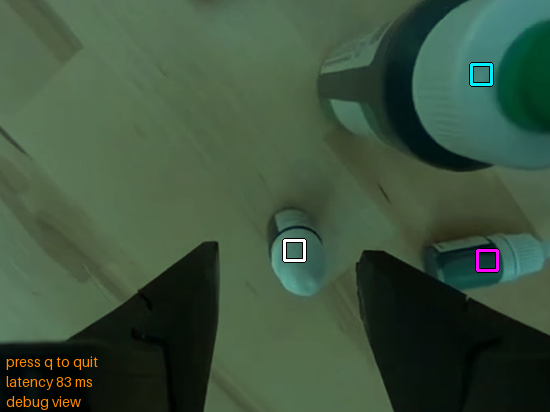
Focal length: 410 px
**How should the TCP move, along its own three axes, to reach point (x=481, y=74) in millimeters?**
Right by 21 millimeters / up by 51 millimeters / back by 37 millimeters.

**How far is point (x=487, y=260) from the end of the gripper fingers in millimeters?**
Approx. 83 millimeters.

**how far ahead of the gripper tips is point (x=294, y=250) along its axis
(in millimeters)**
Approx. 16 millimeters.

